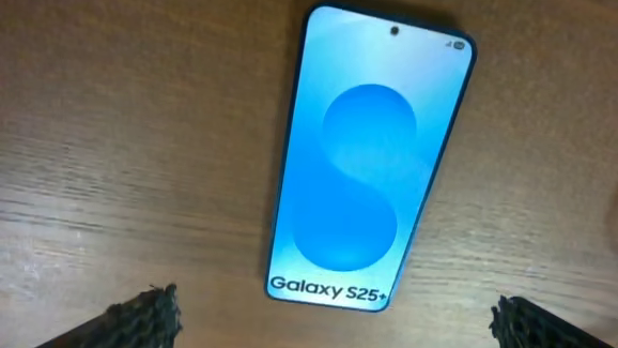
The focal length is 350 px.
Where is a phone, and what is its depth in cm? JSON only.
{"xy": [386, 66], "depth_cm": 14.9}
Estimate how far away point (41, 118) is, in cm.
15.8
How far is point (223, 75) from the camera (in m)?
0.156
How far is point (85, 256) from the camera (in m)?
0.191
